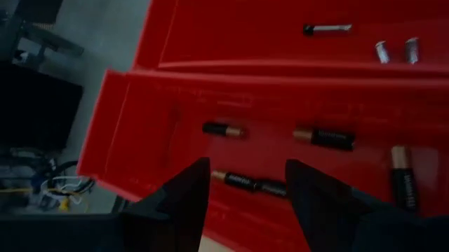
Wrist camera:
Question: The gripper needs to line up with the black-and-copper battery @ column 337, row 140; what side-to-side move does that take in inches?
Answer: right 3.2

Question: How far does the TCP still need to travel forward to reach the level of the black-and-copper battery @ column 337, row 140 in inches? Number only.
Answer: 2.9

